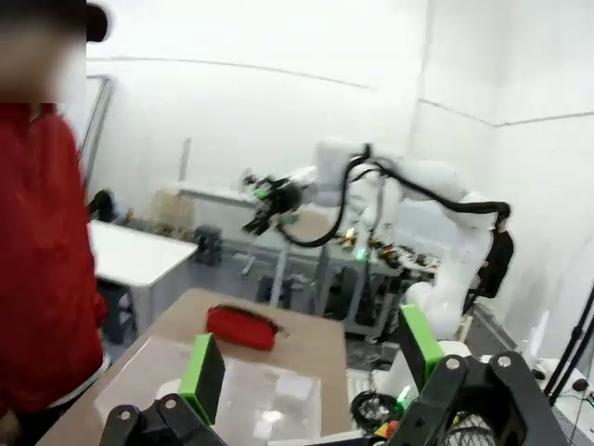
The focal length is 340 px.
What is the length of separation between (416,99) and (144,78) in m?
3.926

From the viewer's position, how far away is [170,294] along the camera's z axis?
3040 millimetres

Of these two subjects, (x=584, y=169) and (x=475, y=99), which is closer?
(x=584, y=169)

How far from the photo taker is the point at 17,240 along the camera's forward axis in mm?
468

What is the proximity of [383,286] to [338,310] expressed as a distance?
0.452 m

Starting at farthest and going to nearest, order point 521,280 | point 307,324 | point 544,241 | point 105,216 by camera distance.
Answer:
point 105,216
point 521,280
point 544,241
point 307,324

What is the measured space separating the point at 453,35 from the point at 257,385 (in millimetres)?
5260

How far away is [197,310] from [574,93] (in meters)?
3.956

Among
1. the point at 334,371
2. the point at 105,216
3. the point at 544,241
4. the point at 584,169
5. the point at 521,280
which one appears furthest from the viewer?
the point at 105,216

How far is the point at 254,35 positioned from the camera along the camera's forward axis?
4164mm

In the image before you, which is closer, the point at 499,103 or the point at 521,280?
the point at 521,280

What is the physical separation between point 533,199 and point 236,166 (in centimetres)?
379.3

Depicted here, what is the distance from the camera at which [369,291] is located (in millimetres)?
2842

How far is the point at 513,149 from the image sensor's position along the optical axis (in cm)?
370.1

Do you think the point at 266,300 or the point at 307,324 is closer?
the point at 307,324

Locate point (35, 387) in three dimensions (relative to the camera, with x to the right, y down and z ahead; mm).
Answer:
(-568, 344, 510)

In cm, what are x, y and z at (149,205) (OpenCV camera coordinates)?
(-215.9, -33.4, 459.1)

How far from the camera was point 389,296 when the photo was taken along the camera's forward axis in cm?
278.3

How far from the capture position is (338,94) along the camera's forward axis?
4.327 m

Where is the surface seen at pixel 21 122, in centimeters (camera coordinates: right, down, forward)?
(-52.4, -20.2, 46.1)

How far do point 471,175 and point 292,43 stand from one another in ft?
10.414

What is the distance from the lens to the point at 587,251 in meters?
2.182

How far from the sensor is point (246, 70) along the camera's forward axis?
4261mm
